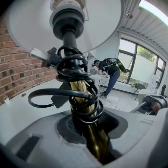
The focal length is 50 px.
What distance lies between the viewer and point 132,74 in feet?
5.764

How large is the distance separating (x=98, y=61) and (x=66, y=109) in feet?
4.826

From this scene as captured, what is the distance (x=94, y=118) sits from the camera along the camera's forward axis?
71 mm

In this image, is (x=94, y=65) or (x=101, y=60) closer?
(x=94, y=65)

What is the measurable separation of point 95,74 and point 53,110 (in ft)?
3.804

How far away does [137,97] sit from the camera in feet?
5.161

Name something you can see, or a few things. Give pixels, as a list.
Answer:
- brass stem [85,108]

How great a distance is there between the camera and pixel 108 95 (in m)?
1.775

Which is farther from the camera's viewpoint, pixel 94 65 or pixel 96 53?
pixel 96 53

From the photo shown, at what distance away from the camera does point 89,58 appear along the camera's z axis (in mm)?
1580

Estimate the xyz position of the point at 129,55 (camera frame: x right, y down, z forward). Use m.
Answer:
(2.044, -1.367, 1.532)

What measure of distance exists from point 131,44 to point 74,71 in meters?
3.015

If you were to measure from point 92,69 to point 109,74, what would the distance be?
1.748ft

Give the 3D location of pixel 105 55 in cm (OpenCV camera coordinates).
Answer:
(88.4, -121.0, 181.0)

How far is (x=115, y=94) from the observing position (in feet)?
5.947

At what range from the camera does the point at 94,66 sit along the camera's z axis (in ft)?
5.073

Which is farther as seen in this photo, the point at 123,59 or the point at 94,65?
the point at 123,59

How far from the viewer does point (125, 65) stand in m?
1.791
